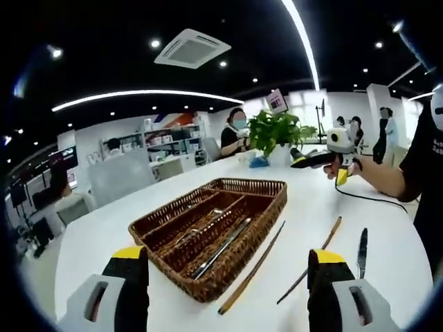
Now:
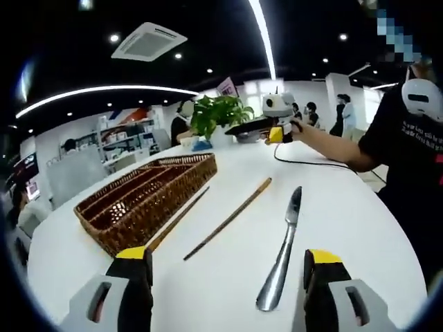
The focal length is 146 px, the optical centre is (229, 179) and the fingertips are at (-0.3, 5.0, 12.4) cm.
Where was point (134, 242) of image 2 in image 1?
[222, 286]
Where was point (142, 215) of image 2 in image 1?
[235, 261]
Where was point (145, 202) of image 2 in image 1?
[238, 246]
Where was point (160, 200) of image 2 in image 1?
[249, 242]
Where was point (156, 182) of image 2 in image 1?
[230, 212]
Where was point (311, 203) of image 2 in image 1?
[374, 247]
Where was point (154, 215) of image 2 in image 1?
[242, 257]
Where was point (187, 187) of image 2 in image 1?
[267, 222]
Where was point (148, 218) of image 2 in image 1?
[238, 262]
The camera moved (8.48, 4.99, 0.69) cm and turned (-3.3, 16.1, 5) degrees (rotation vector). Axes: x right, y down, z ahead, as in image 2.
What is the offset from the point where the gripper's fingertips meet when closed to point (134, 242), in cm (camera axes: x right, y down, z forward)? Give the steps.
In image 1: (222, 286)
Lens distortion: too large to triangulate
Depth by eye ≈ 15.0 cm
Right of the camera ≈ -12.5 cm
Down from the camera ≈ 8.3 cm
Offset = (right, down, depth) - fingertips = (-12.5, 8.3, 15.0) - (-0.3, 5.0, 12.4) = (-12.2, 3.3, 2.6) cm
Between the fingers? no
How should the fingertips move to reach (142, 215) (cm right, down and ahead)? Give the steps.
In image 1: (235, 261)
Lens distortion: too large to triangulate
Depth by eye ≈ 17.0 cm
Right of the camera ≈ -11.9 cm
Down from the camera ≈ 4.9 cm
Offset = (right, down, depth) - fingertips = (-11.9, 4.9, 17.0) - (-0.3, 5.0, 12.4) = (-11.6, -0.1, 4.6) cm
Between the fingers? no
